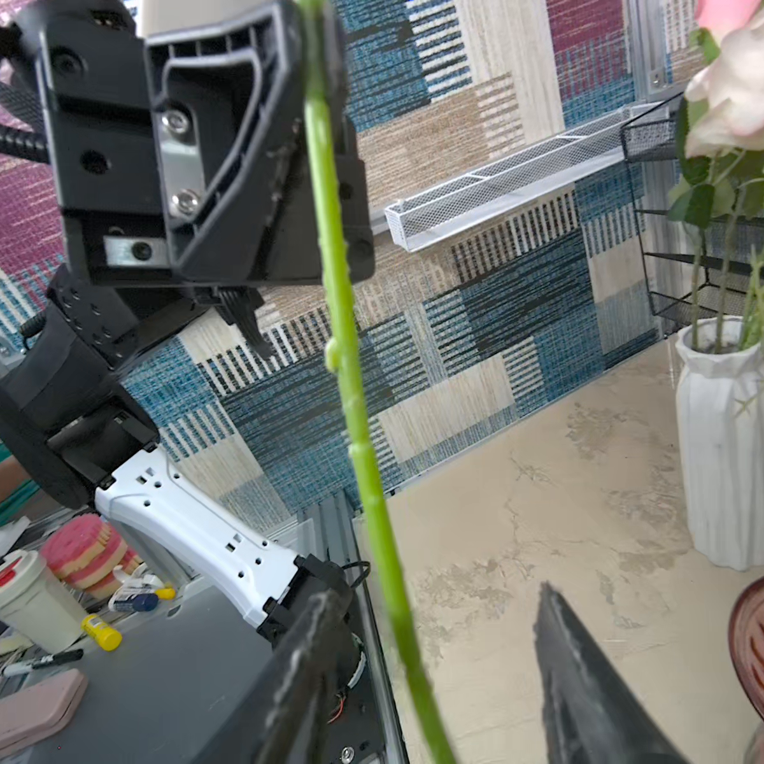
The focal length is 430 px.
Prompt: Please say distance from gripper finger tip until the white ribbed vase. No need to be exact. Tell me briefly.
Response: Around 384 millimetres, I'd say.

